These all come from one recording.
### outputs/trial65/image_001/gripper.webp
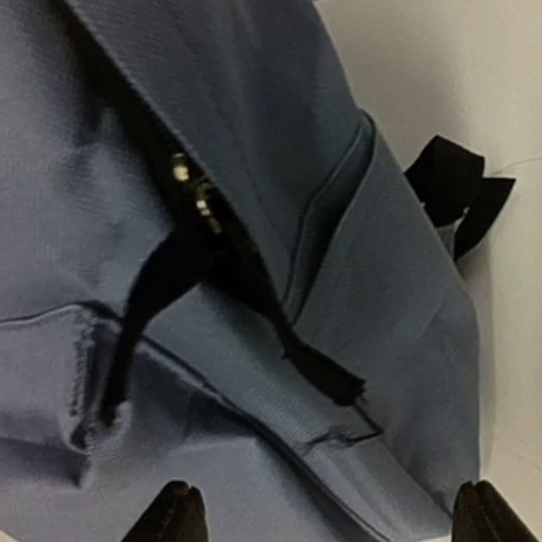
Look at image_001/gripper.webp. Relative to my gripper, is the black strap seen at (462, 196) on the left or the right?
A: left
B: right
B
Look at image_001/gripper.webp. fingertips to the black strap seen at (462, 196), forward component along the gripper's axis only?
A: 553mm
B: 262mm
B
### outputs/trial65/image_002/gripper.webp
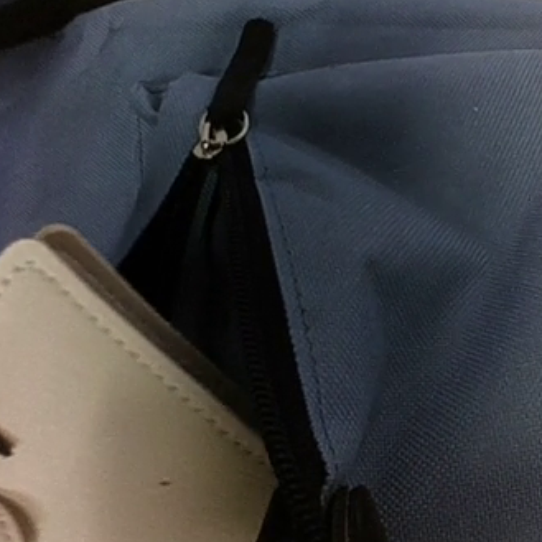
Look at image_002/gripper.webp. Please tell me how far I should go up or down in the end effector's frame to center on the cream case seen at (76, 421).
19mm up.
